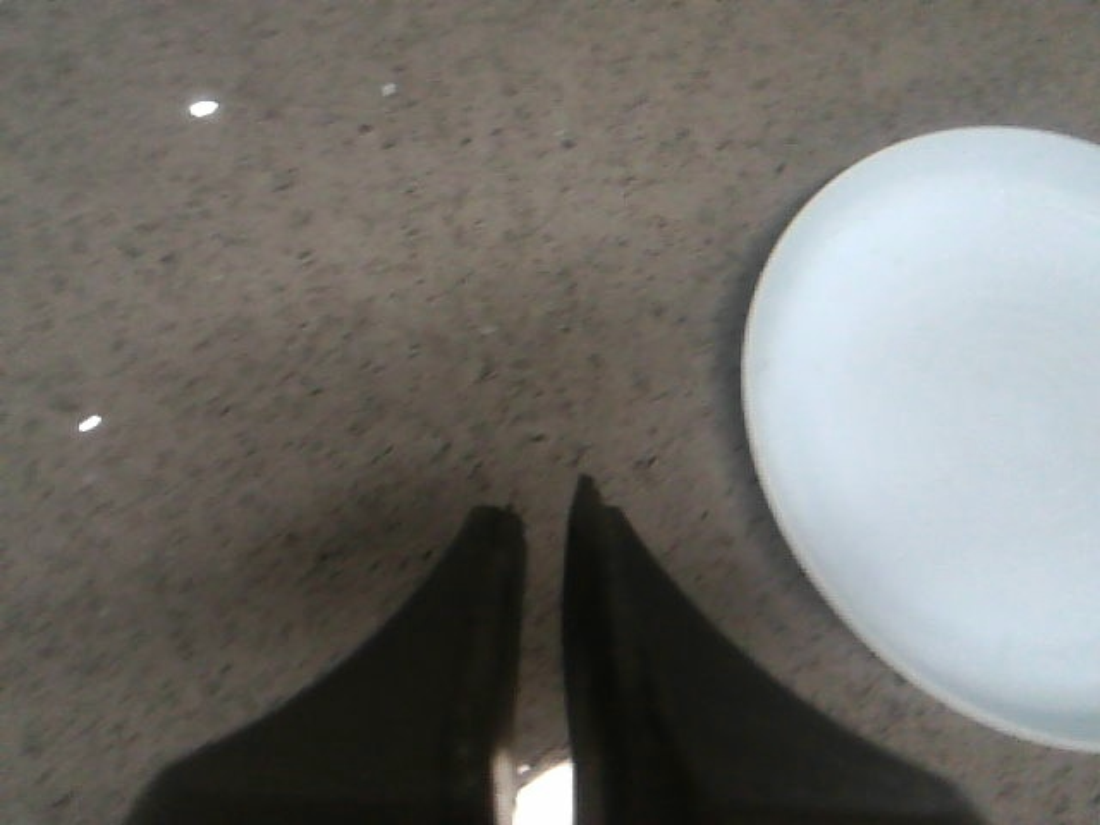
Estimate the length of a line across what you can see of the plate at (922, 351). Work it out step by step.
Physical size ≈ 15.8 cm
Edges: (921, 136), (921, 686)
Size in the image = 686 - 136 = 550 px
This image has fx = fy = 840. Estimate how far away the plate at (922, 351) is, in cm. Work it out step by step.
Depth = focal length · physical size / size in the image = 840 · 15.8 / 550 = 24.1 cm
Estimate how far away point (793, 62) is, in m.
0.287
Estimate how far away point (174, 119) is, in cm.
25.9
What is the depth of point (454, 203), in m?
0.261
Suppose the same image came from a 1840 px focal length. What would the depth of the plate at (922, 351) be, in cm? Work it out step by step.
Depth = focal length · physical size / size in the image = 1840 · 15.8 / 550 = 52.9 cm
